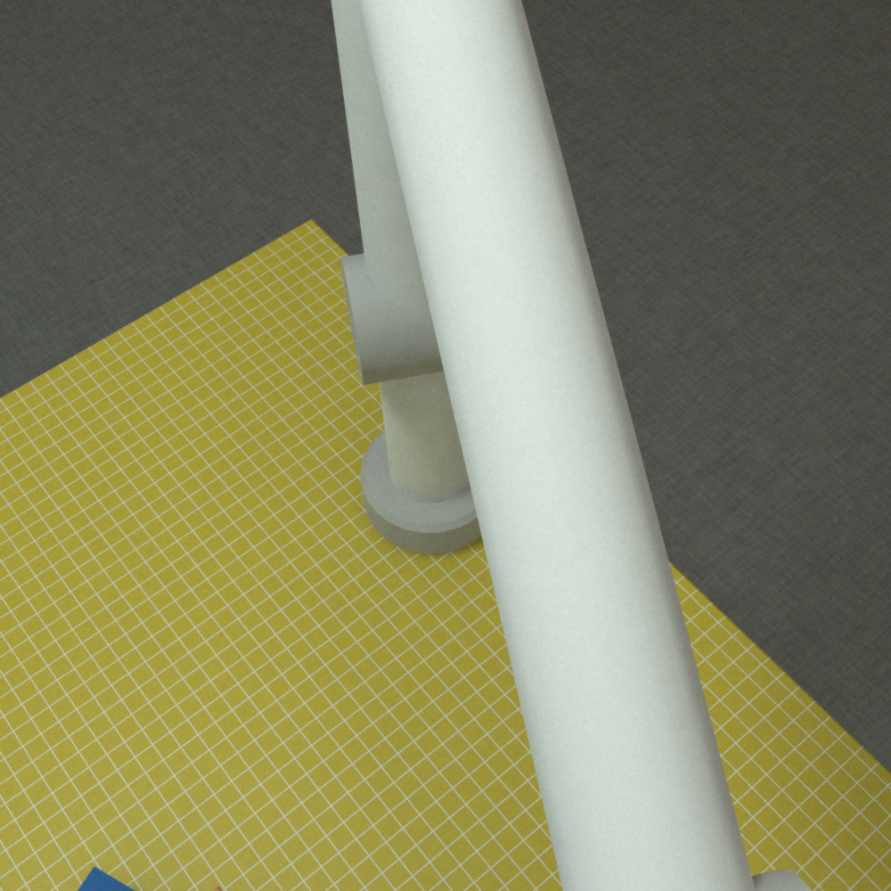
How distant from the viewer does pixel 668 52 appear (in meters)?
2.236

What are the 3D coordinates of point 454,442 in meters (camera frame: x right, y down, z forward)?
(0.005, -0.002, 0.703)

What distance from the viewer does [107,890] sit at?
2.027 feet

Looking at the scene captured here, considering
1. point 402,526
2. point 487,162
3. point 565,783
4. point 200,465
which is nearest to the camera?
point 565,783

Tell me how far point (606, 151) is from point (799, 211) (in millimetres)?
345

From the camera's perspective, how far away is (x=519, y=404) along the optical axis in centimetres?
34.6

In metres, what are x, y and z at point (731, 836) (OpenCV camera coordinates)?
(0.078, 0.107, 0.328)

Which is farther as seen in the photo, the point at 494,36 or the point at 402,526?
the point at 402,526

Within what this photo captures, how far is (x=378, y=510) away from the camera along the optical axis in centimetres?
75.2

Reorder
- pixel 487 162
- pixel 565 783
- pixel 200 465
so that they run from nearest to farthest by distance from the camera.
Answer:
pixel 565 783, pixel 487 162, pixel 200 465

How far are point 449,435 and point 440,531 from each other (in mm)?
77

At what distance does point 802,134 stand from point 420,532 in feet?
5.314

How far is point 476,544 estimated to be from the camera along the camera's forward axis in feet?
2.537

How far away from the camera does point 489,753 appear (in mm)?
696

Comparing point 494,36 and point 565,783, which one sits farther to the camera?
point 494,36

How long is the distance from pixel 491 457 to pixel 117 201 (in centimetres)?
184.3

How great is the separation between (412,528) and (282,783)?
0.169 metres

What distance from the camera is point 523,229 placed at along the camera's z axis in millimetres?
357

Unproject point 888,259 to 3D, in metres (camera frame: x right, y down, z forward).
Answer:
(0.715, -0.300, 1.938)

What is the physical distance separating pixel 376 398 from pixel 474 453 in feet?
1.601

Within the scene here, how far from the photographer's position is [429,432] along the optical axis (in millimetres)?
686

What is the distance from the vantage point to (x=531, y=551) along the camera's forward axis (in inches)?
13.34
